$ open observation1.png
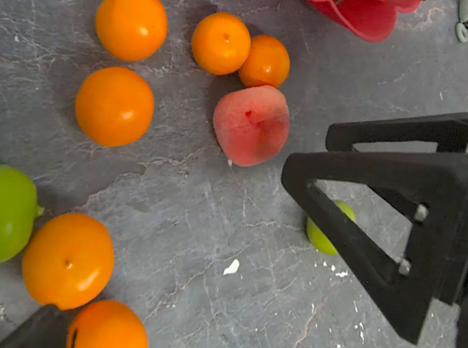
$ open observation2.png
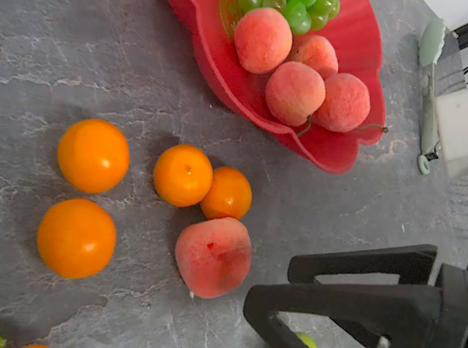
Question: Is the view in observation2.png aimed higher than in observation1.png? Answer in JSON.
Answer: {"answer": "yes"}

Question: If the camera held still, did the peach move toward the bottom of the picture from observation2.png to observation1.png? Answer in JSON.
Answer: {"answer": "no"}

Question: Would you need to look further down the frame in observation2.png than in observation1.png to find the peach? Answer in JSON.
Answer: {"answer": "yes"}

